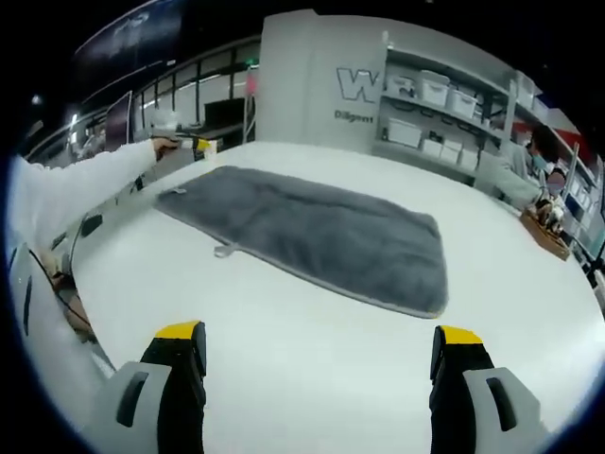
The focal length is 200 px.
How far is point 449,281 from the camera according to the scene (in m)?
0.293

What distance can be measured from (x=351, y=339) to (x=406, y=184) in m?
0.625

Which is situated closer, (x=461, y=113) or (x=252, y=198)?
(x=252, y=198)

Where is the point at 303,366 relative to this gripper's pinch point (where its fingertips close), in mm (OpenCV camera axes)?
(-22, 85, 55)

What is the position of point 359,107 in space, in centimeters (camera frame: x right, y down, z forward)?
(59.7, -167.3, 216.2)

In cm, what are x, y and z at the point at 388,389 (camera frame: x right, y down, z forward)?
(8.1, 16.7, 16.0)

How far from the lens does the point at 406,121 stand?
6.763ft

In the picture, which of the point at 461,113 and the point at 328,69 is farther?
the point at 328,69

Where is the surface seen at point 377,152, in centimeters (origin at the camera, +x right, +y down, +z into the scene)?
(82.4, -107.7, 233.3)

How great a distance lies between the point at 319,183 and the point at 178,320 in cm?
49.6

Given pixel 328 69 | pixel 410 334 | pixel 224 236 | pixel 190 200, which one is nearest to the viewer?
pixel 410 334

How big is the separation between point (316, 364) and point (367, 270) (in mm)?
166

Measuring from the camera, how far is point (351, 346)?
0.676ft

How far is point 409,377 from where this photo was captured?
0.552ft

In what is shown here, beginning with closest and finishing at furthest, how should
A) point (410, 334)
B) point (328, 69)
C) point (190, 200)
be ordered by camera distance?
point (410, 334)
point (190, 200)
point (328, 69)

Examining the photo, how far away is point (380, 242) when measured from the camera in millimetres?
360

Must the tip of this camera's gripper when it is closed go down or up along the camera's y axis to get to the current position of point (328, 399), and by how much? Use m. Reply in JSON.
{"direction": "down", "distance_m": 0.110}

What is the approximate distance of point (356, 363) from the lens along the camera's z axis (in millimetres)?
188

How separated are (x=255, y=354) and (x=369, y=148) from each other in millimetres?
2720

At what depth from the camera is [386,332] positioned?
0.221 m

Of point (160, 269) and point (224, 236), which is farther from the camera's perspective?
point (224, 236)

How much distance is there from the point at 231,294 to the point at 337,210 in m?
0.287

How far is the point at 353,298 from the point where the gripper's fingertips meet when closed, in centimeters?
14.4

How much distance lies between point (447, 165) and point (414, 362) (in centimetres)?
232.0

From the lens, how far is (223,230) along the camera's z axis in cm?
35.6

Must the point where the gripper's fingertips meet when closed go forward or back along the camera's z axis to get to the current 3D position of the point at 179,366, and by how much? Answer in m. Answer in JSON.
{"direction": "back", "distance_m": 0.071}

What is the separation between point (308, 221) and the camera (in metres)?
0.394
